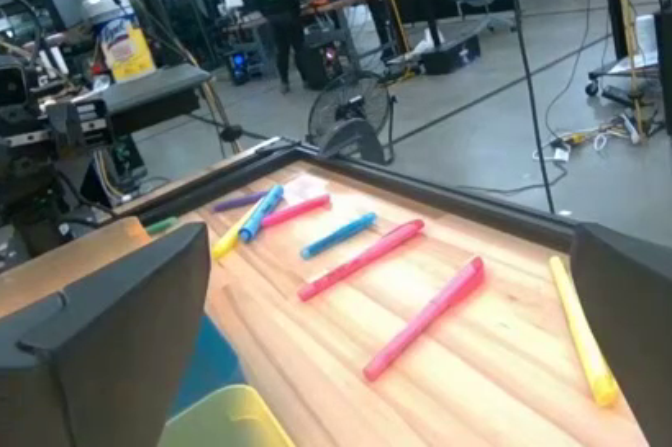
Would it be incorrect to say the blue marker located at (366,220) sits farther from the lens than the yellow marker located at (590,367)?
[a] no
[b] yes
[a]
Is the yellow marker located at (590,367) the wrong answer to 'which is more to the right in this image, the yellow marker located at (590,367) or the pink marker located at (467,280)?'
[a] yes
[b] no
[b]
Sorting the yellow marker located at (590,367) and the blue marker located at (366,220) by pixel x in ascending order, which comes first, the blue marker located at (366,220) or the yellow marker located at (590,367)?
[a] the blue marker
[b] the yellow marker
[a]
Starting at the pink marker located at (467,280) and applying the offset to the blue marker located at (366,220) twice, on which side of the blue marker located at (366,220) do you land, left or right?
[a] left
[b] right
[a]
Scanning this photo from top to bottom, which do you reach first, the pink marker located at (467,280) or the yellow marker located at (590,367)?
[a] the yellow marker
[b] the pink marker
[b]
